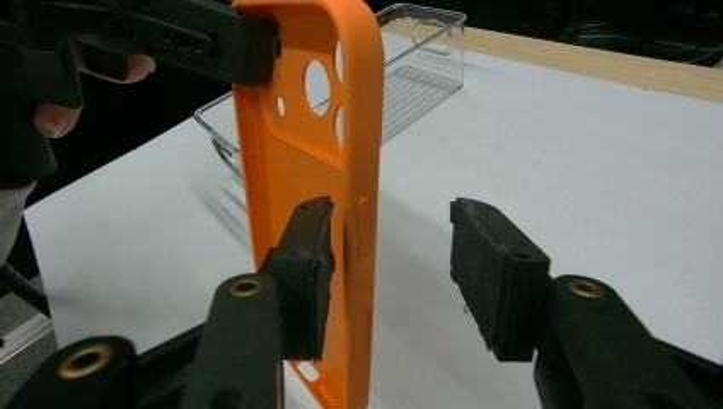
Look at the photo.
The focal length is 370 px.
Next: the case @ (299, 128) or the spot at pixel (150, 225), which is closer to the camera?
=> case @ (299, 128)
